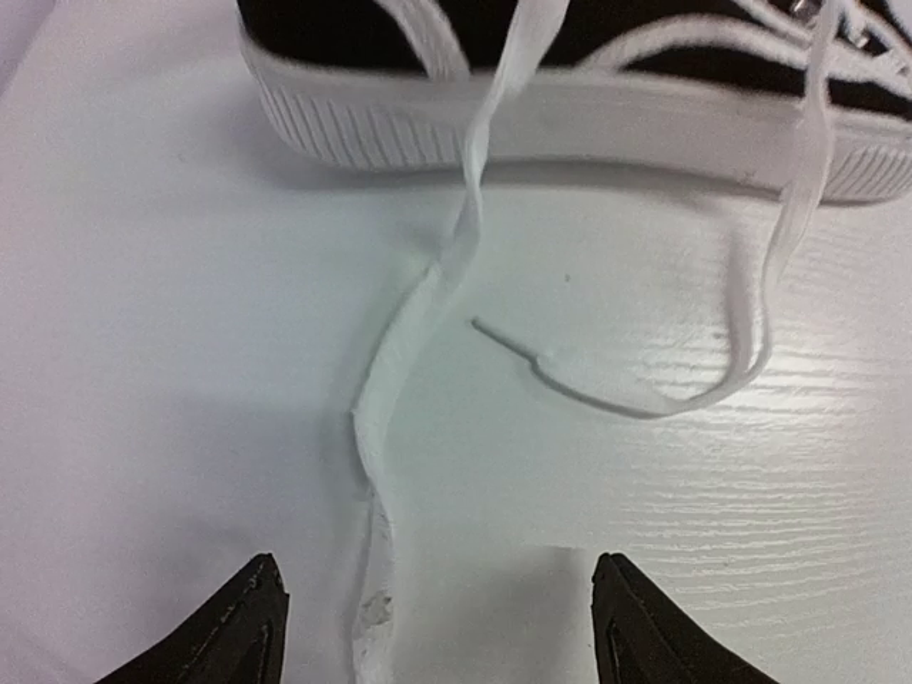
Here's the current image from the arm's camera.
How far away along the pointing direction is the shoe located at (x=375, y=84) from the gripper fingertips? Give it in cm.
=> Approx. 4.8 centimetres.
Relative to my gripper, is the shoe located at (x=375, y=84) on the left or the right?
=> Left.
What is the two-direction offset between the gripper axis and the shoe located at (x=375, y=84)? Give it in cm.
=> 1.4 centimetres left, 9.6 centimetres up.
